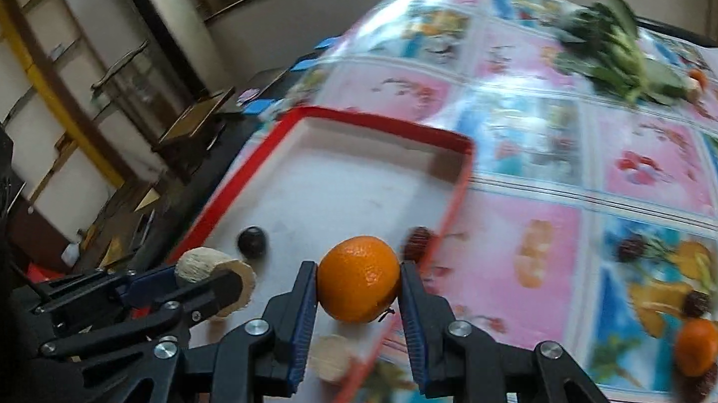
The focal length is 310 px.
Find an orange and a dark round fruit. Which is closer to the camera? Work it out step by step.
Orange: at (358, 273), depth ≈ 10.6 cm
Dark round fruit: at (252, 242), depth ≈ 24.2 cm
Depths: 10.6 < 24.2
Closer: orange
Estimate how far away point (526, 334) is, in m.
0.15
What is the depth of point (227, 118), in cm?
133.1
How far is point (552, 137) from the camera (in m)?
0.24
